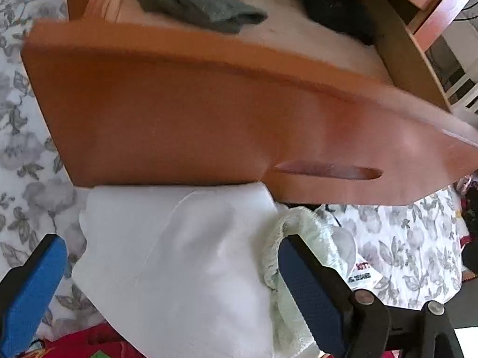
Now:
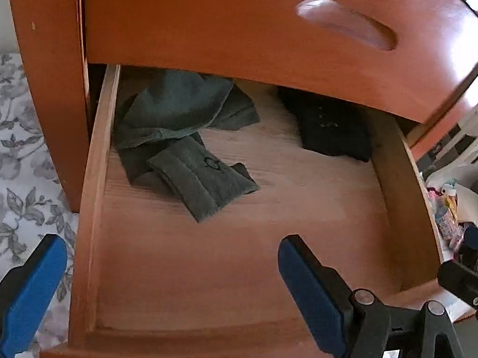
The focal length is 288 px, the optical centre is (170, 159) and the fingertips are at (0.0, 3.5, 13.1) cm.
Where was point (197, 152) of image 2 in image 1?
out of view
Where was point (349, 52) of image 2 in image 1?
out of view
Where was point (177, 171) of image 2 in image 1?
out of view
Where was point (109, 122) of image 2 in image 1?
out of view
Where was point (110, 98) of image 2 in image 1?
out of view
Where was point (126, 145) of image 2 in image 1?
out of view
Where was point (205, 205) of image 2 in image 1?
[217, 9]
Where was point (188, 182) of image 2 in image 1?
out of view
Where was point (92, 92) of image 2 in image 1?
out of view
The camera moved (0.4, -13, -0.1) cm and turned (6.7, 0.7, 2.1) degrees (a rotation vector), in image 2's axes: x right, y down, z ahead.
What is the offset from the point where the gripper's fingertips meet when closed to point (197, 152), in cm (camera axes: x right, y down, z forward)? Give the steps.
Match in image 1: out of view, so can't triangulate
Estimated depth ≈ 25.8 cm
Right of the camera = (x - centre x) · depth / focal length = (197 - 170) · 25.8 / 288 = 2.4 cm
Down from the camera = (y - centre y) · depth / focal length = (152 - 159) · 25.8 / 288 = -0.6 cm
Offset = (right, down, depth) - fingertips = (2.4, -0.6, 25.8) - (0.0, 3.5, 13.1) = (2.4, -4.1, 12.7) cm
Between the fingers? no
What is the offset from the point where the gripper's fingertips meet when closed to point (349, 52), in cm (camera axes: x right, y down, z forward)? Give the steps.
Match in image 1: out of view, so can't triangulate
Estimated depth ≈ 17.9 cm
Right of the camera ≈ 13.8 cm
Down from the camera ≈ -8.2 cm
Offset = (right, down, depth) - fingertips = (13.8, -8.2, 17.9) - (0.0, 3.5, 13.1) = (13.8, -11.7, 4.8) cm
Between the fingers? no
